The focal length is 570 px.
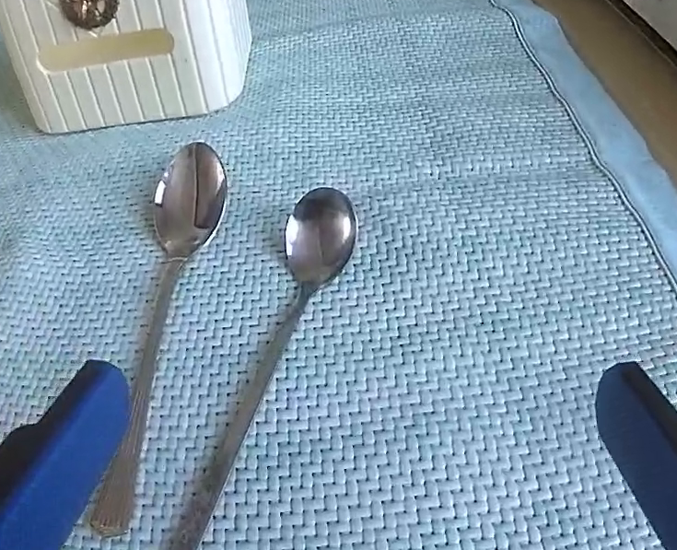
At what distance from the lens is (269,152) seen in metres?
0.320

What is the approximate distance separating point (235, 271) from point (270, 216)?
3.8 cm

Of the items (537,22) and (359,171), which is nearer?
(359,171)

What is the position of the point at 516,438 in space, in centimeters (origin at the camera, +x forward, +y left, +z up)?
(19.8, -6.5, -6.2)

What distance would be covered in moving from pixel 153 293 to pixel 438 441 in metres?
0.146

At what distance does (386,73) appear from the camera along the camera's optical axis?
1.238 ft

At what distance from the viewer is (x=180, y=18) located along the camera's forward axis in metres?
0.301

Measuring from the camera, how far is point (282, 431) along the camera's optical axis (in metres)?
0.209

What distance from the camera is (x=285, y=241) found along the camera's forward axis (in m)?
0.276

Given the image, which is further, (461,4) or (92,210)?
(461,4)

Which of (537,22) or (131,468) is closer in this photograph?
(131,468)

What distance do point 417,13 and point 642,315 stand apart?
331 millimetres

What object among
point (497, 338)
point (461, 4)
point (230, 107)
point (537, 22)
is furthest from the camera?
point (461, 4)

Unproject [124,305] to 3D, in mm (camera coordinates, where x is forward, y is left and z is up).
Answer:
(255, 101, -16)

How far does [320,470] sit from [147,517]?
6.6cm

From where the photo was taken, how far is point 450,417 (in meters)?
0.207

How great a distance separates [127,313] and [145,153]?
4.65 inches

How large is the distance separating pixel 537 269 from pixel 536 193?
0.175 feet

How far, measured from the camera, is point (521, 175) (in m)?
0.298

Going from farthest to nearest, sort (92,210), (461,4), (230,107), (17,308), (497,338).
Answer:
(461,4) → (230,107) → (92,210) → (17,308) → (497,338)

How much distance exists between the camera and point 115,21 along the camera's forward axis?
0.298 m

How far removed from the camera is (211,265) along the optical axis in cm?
26.9

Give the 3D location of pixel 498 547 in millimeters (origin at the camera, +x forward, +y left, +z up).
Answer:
(172, -53, -94)
